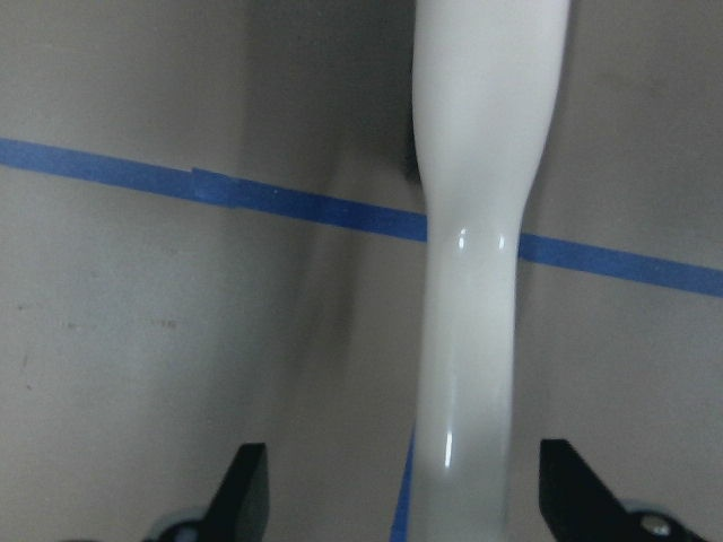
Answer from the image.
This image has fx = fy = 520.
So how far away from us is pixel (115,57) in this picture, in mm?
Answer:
180 mm.
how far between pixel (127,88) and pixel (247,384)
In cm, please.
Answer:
Close to 11.4 cm.
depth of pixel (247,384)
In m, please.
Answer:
The camera is 0.199 m from pixel (247,384).
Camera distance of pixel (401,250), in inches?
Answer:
Estimated at 7.5 in.
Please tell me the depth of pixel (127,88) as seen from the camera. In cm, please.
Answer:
Roughly 18.1 cm.
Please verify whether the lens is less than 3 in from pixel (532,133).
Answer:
no
